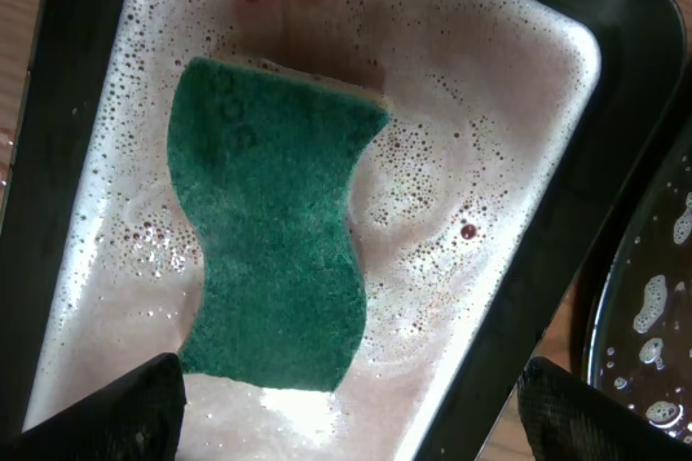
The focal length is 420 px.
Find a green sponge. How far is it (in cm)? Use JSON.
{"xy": [269, 132], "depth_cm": 13.6}
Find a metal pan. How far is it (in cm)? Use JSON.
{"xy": [520, 75], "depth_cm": 17.2}
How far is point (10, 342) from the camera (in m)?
0.173
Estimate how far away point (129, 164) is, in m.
0.162
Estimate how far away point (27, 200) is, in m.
0.160
